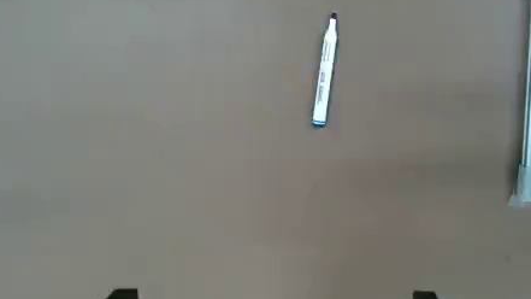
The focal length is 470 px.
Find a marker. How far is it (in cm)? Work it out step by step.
Position in the image: (326, 74)
Edge pixels: (318, 127), (333, 15)
Size in the image = sqrt((333 - 318)^2 + (127 - 15)^2) = 113 px
Physical size: about 13.6 cm
Depth = focal length * physical size / size in the image = 470 * 13.6 / 113 = 56.6 cm
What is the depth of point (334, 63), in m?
0.571
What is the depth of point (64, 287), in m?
0.639
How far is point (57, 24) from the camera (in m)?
0.570
